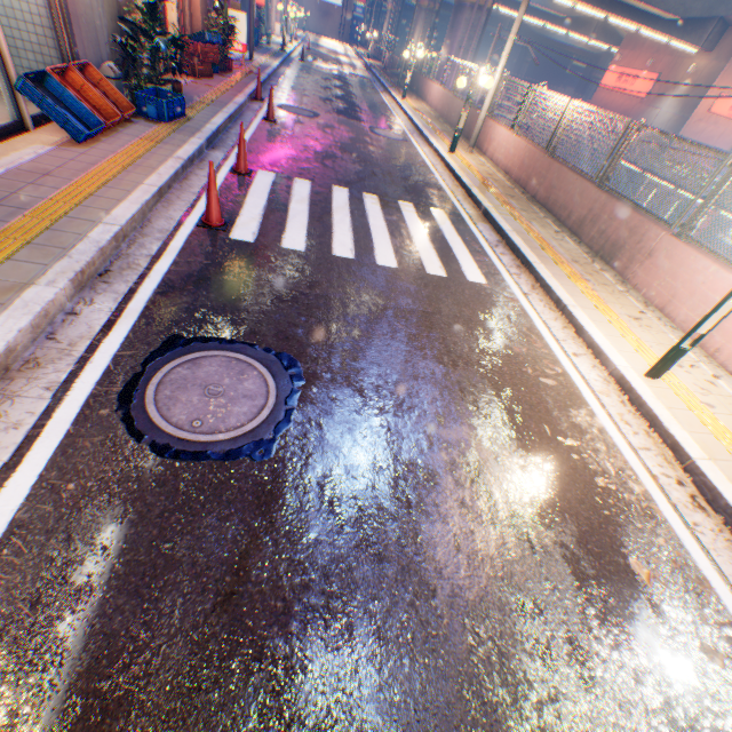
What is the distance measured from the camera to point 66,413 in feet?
9.00

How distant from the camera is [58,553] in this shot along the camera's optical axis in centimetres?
212

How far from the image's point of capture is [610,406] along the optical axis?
438 centimetres

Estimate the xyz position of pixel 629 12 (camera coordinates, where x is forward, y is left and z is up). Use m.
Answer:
(22.55, -16.24, 21.81)

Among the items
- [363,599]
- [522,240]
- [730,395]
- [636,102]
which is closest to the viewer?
[363,599]

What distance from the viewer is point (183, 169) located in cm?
629

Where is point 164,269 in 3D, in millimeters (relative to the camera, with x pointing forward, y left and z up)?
(4316, 2381, 1140)

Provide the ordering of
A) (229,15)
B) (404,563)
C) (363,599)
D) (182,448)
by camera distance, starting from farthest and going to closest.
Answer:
(229,15) > (182,448) > (404,563) > (363,599)

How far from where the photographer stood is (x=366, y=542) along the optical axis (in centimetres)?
257

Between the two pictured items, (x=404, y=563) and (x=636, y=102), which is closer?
(x=404, y=563)

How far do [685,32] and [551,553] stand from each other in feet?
119

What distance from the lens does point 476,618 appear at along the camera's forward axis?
2.38 meters

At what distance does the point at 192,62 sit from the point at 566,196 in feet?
39.9

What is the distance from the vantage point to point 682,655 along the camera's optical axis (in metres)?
2.51

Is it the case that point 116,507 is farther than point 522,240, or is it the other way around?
point 522,240

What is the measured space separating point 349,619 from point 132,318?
3.29m

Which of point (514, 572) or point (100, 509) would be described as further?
point (514, 572)

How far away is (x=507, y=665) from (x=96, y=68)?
11.0 m

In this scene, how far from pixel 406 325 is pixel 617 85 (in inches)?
1626

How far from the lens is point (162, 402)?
9.87ft

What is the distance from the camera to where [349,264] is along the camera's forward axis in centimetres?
546

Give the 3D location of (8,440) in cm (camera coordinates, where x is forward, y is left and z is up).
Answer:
(249, 243, -51)

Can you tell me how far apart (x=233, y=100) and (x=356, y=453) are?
39.1 feet
